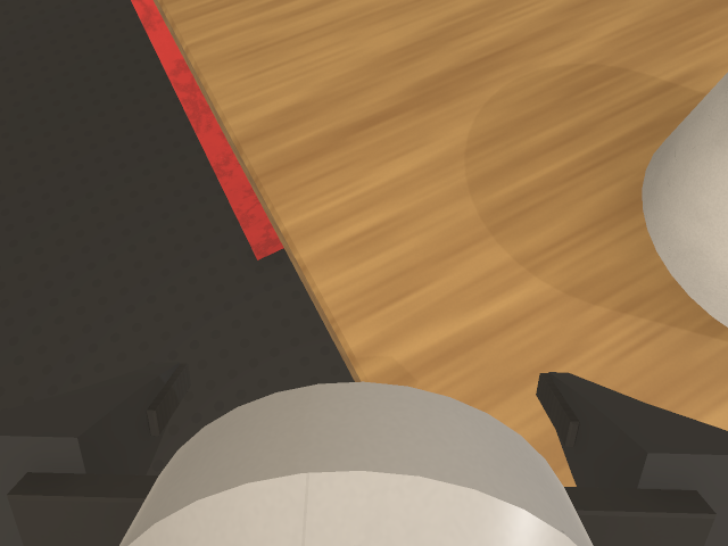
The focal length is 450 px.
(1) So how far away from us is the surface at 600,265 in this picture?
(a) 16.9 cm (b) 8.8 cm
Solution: a
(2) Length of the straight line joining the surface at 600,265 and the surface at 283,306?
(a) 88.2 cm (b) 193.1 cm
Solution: a
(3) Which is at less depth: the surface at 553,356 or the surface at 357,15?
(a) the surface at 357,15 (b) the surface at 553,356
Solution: b
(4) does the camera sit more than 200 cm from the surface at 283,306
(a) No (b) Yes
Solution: a
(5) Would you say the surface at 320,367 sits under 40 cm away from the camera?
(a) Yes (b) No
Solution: b
